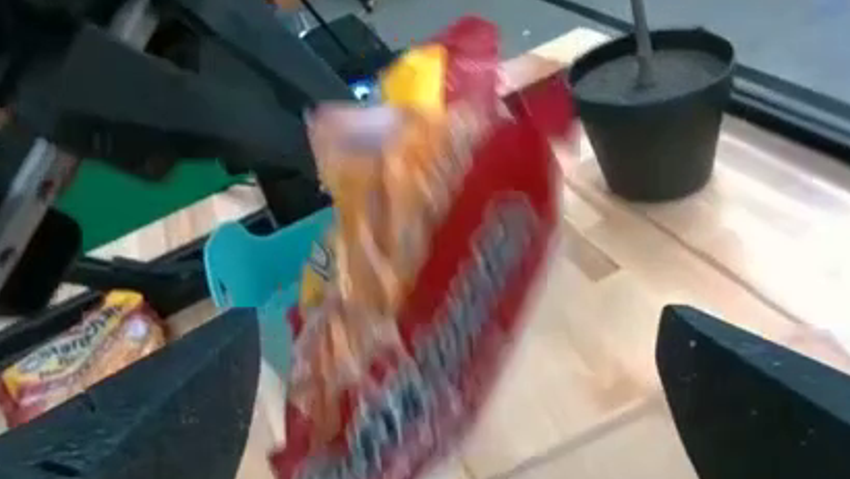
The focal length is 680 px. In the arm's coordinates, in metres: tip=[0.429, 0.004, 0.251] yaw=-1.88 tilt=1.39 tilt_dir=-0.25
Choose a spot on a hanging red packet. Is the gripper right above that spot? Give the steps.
Hanging red packet: pixel (426, 303)
Where the gripper would land: below the image
Gap right in the image ≈ -0.009 m
Gap up in the image ≈ 0.019 m
Image right, in the arm's axes = (cos(yaw), sin(yaw)) = (cos(-1.88), sin(-1.88)) = (-0.304, -0.953)
Image up, in the arm's axes = (-sin(yaw), cos(yaw)) = (0.953, -0.304)
Move = gap right * image right + gap up * image up = -0.009 * (-0.304, -0.953) + 0.019 * (0.953, -0.304) = (0.021, 0.003) m
New position = tip + move = (0.429, 0.004) + (0.021, 0.003) = (0.450, 0.007) m
Distance to move = sqrt(0.021^2 + 0.003^2) = 0.021 m
Lined up (within 0.02 m)? 0.021 >= 0.02, so no
